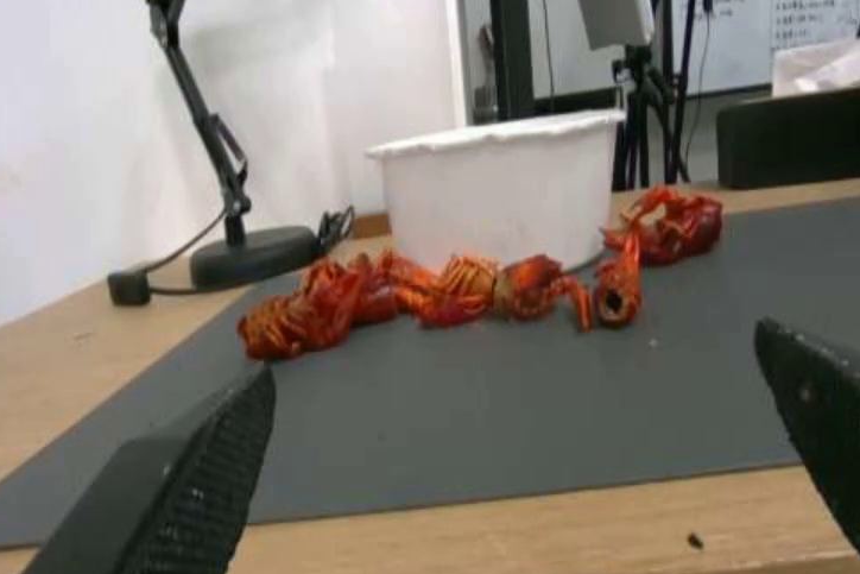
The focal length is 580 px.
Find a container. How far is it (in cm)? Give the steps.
Pixel: (517, 189)
Endpoints: (388, 212), (609, 186)
Size in the image = sqrt((609 - 388)**2 + (212 - 186)**2) = 223 px
Real size ~ 17.6 cm
Depth = focal length * real size / size in the image = 580 * 17.6 / 223 = 45.8 cm
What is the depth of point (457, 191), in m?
0.428
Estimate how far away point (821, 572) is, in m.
0.168
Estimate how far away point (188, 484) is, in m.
0.085
